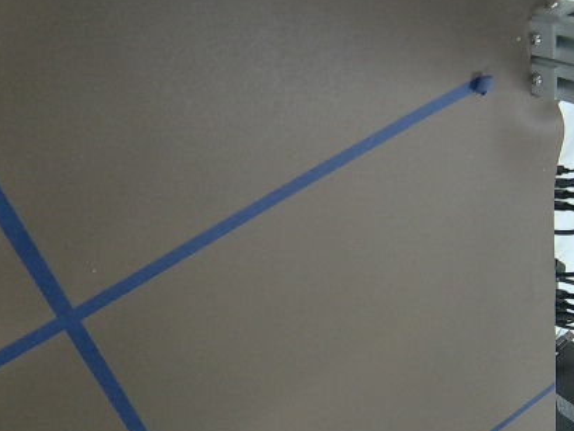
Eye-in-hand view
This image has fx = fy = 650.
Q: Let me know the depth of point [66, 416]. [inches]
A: 15.5 in
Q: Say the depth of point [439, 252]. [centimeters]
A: 52.8 cm
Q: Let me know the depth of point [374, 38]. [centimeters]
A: 41.1 cm
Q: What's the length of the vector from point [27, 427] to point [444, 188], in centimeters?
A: 33.3 cm
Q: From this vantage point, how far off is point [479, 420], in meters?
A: 0.670 m
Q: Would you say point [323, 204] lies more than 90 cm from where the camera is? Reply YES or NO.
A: NO
